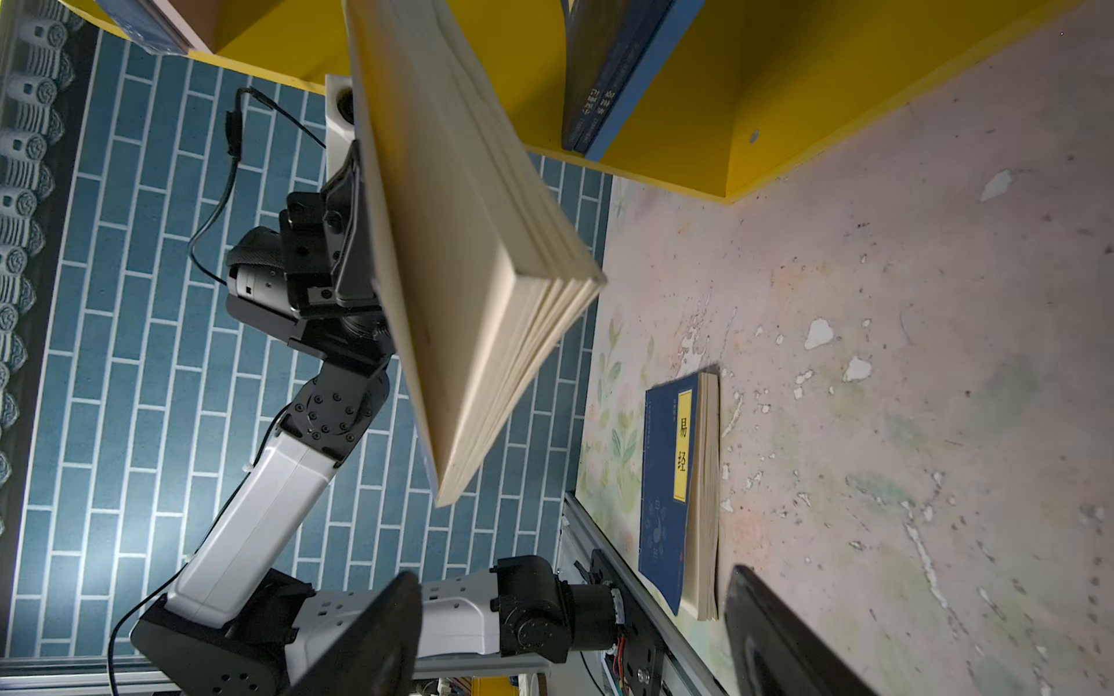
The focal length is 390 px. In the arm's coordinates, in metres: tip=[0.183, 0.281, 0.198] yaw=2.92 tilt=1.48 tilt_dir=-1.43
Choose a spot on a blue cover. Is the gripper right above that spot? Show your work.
Blue cover: at (663, 511)
Spot straight below the gripper: (1093, 622)
Gap right in the image ~ -0.233 m
Gap up in the image ~ 0.128 m
Image right, in the arm's axes = (cos(yaw), sin(yaw)) = (cos(2.92), sin(2.92)) = (-0.976, 0.220)
Image up, in the arm's axes = (-sin(yaw), cos(yaw)) = (-0.220, -0.976)
Move = gap right * image right + gap up * image up = -0.233 * (-0.976, 0.220) + 0.128 * (-0.220, -0.976) = (0.199, -0.176) m
New position = tip + move = (0.183, 0.281) + (0.199, -0.176) = (0.382, 0.105) m
Length of the move = sqrt(0.199**2 + (-0.176)**2) = 0.266 m
Lined up (within 0.02 m)? 0.266 >= 0.02, so no
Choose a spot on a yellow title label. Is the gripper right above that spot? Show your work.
Yellow title label: at (686, 395)
Spot straight below the gripper: (1093, 622)
Gap right in the image ~ -0.147 m
Gap up in the image ~ 0.194 m
Image right, in the arm's axes = (cos(yaw), sin(yaw)) = (cos(2.92), sin(2.92)) = (-0.976, 0.220)
Image up, in the arm's axes = (-sin(yaw), cos(yaw)) = (-0.220, -0.976)
Move = gap right * image right + gap up * image up = -0.147 * (-0.976, 0.220) + 0.194 * (-0.220, -0.976) = (0.101, -0.222) m
New position = tip + move = (0.183, 0.281) + (0.101, -0.222) = (0.284, 0.059) m
Length of the move = sqrt(0.101**2 + (-0.222)**2) = 0.244 m
Lined up (within 0.02 m)? 0.244 >= 0.02, so no
